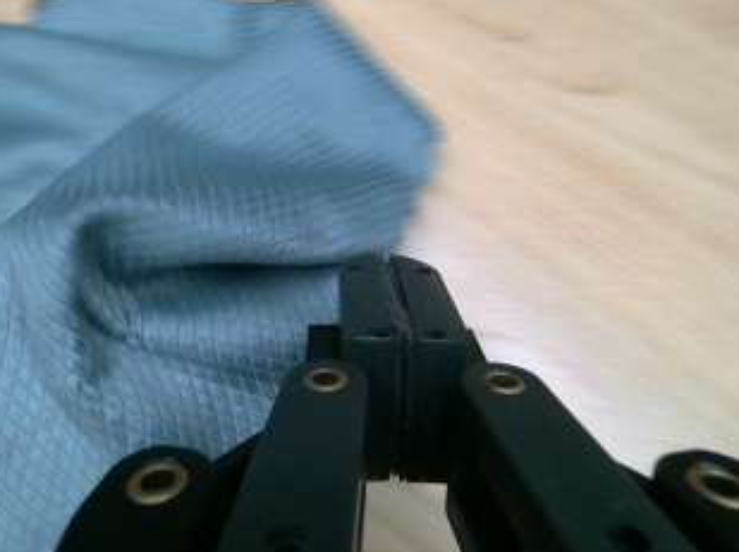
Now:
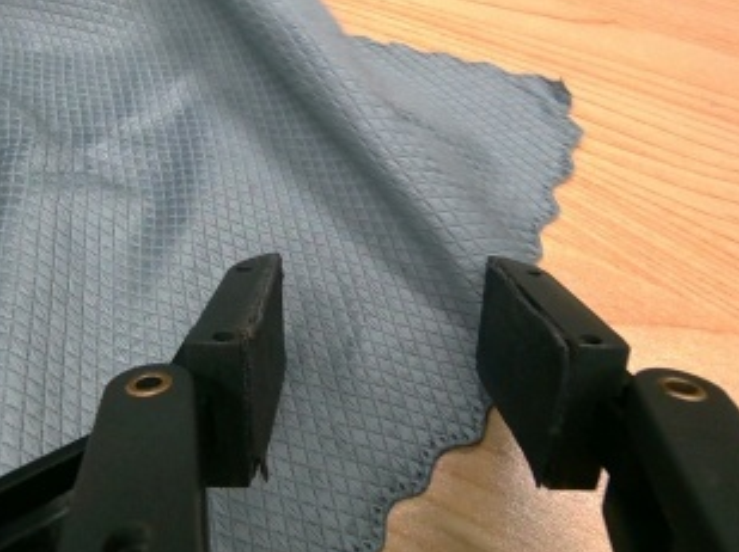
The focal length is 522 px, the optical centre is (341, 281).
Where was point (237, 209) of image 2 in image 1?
hidden
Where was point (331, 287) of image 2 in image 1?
hidden
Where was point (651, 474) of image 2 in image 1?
on the gripper
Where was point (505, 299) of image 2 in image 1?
on the gripper
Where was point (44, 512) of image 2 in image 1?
on the gripper
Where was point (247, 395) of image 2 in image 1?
on the gripper
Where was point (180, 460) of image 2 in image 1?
on the gripper
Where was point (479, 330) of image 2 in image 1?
on the gripper
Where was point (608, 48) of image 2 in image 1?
out of view
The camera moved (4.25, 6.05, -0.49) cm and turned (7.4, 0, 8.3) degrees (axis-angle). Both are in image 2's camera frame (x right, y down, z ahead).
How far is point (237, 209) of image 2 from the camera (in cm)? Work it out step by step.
Same point in image 1: hidden, so can't triangulate
Estimated depth ≈ 11.3 cm
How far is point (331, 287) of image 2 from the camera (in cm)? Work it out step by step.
Same point in image 1: hidden, so can't triangulate
Estimated depth ≈ 10.1 cm
